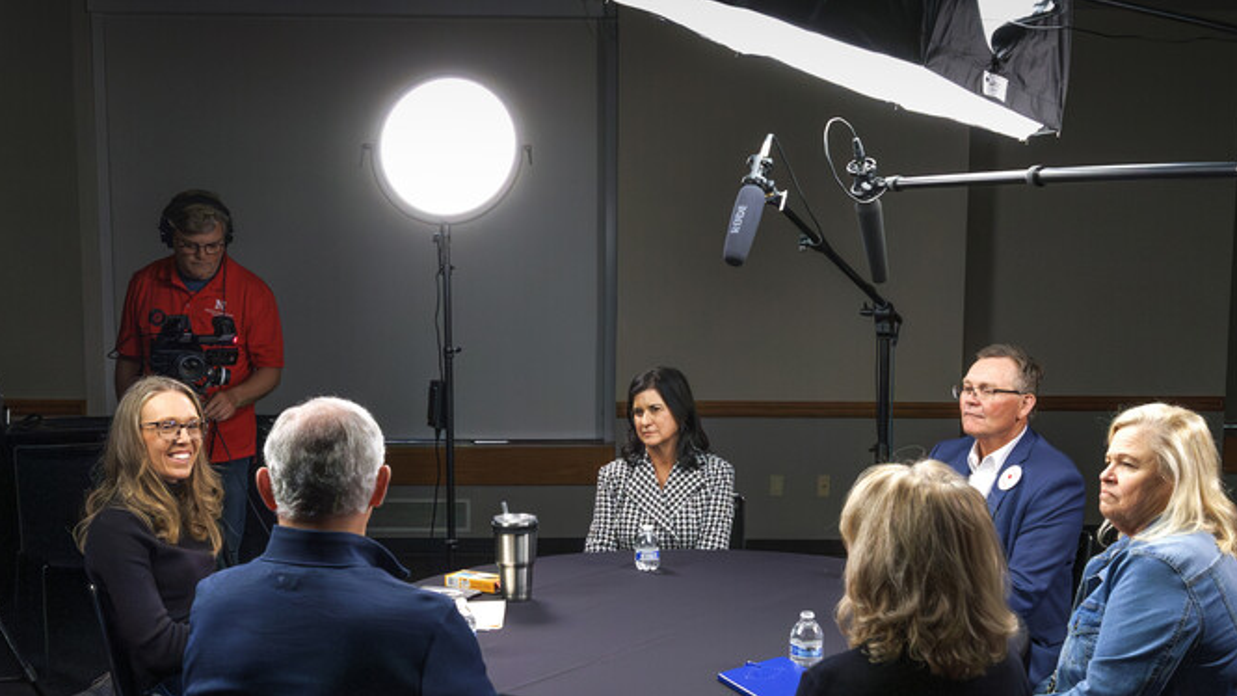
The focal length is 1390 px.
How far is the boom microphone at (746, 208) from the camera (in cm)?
343.2
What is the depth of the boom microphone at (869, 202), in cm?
324.4
